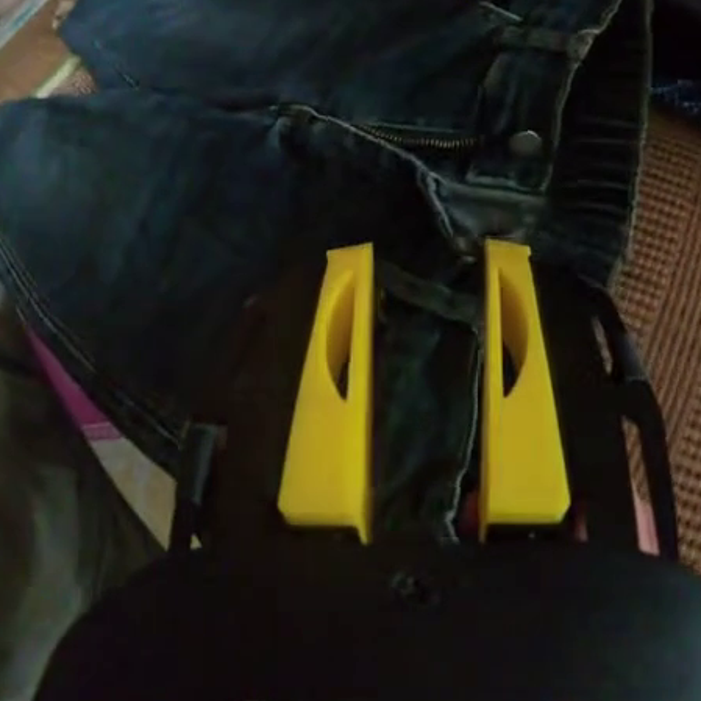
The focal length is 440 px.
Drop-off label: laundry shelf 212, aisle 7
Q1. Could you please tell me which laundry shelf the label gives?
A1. Laundry shelf 212

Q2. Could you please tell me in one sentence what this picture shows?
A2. A gripper with two yellow fingers is positioned over a pair of dark blue jeans lying on a brown textured surface.

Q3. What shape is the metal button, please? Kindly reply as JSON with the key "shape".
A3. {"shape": "round"}

Q4. Say the depth of the jeans at (303,111). In mm, please.
A4. about 286 millimetres

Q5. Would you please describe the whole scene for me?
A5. A dark pair of jeans is spread out across a brown textured surface, with its zip and metal button visible near the top. A black gripper with two yellow fingers reaches in from the bottom of the view. Other fabric, including grey-green, pink and cream areas, can be seen at the left, and the lighting is dim.

